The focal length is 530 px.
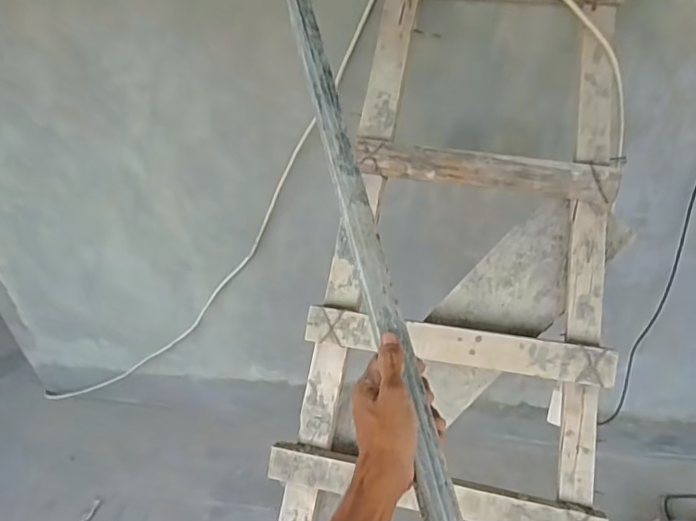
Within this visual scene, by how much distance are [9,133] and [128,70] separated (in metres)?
0.45

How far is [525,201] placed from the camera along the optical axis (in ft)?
4.30

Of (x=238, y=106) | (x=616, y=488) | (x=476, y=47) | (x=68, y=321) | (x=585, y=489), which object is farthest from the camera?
(x=68, y=321)

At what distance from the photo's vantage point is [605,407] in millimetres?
1429

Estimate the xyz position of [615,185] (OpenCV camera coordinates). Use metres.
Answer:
(0.469, -0.130, 0.907)

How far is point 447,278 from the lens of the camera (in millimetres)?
1369

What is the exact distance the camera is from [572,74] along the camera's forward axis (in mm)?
1082

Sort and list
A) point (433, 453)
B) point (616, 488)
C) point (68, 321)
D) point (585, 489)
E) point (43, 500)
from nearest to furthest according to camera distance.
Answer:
point (433, 453), point (585, 489), point (616, 488), point (43, 500), point (68, 321)

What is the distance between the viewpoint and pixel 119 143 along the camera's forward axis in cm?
144.1

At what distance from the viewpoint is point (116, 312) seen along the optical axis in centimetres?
180.5

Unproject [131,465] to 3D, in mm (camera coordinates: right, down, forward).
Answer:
(-702, 675, 1727)

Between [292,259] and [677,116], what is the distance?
991 mm

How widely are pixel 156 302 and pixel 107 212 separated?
0.33 metres

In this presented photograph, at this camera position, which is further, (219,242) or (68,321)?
(68,321)

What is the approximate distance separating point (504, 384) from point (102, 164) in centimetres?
138.0

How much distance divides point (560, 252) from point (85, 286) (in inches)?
58.56

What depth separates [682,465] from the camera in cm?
155.4

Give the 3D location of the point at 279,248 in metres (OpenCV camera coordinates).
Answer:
(-0.187, -0.029, 1.489)

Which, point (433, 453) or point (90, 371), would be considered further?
point (90, 371)

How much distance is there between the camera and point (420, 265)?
1361 mm

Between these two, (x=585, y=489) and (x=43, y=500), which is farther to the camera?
(x=43, y=500)

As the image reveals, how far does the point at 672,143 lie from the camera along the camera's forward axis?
3.754 feet

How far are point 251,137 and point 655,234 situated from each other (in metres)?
1.02
